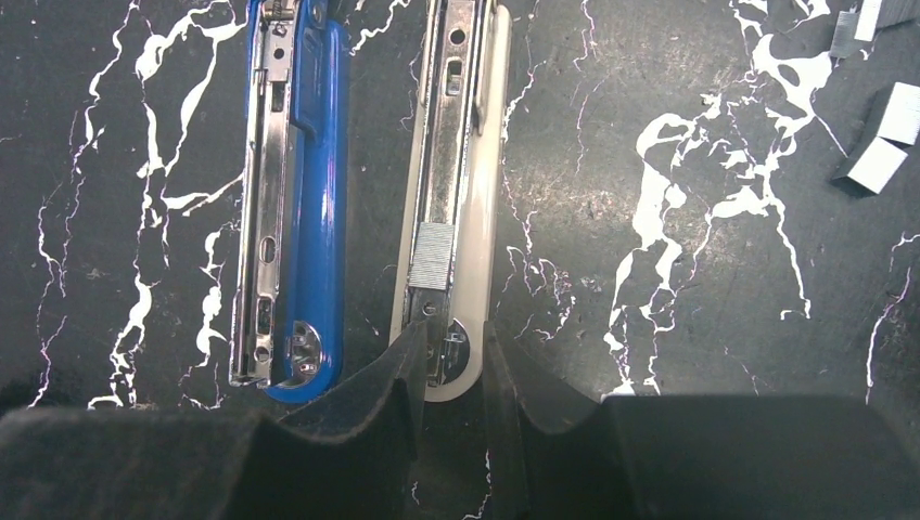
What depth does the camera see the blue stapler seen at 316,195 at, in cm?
~18.0cm.
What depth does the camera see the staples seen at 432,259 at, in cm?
~15.9cm.
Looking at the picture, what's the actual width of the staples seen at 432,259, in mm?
~13mm.
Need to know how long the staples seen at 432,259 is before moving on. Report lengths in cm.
~2.2cm.
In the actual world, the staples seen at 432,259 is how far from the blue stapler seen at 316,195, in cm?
~5.6cm.
